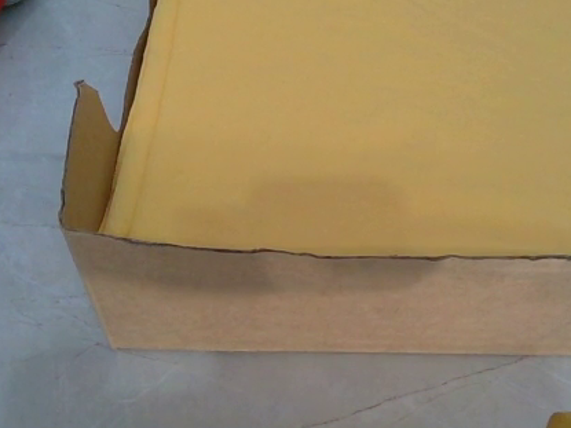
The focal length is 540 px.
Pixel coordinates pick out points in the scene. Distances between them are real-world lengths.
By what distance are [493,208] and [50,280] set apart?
0.14 m

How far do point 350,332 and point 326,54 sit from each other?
0.11m

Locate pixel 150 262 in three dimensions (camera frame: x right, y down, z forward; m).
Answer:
(-0.029, 0.011, 0.117)

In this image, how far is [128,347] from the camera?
154 millimetres

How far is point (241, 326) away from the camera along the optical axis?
0.467ft

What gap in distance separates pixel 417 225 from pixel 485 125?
5.3 cm

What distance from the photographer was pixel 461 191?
16.8 cm

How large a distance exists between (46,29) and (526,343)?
24.7cm

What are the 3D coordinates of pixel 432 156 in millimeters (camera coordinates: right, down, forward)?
(47, -18, 177)

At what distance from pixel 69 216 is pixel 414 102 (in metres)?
0.13

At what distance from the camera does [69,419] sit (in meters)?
0.14

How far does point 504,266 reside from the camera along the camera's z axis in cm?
11.8

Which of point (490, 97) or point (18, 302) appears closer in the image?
point (18, 302)

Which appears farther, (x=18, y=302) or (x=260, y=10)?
(x=260, y=10)

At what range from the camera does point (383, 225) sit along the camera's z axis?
158mm

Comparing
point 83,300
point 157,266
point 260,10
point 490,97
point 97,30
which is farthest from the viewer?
point 97,30

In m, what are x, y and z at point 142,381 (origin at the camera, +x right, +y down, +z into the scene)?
(-0.041, 0.048, 0.151)

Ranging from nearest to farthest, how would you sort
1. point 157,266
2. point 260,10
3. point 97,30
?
1. point 157,266
2. point 260,10
3. point 97,30

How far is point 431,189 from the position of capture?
0.552ft

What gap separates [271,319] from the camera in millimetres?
139

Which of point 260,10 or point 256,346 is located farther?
point 260,10

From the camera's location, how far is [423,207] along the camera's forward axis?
16.4cm

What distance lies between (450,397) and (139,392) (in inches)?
3.50
